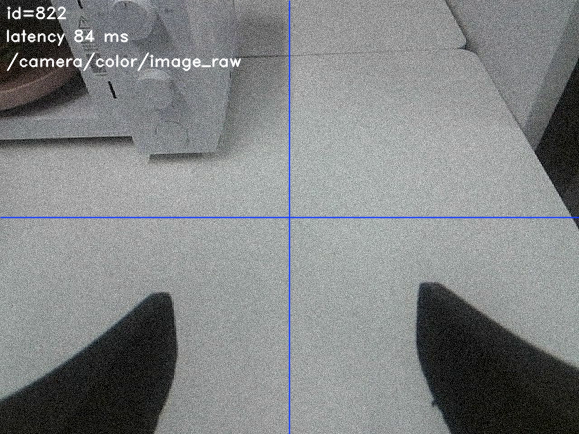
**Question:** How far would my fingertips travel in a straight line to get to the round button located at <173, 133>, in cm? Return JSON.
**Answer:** {"estimate_cm": 40.5}

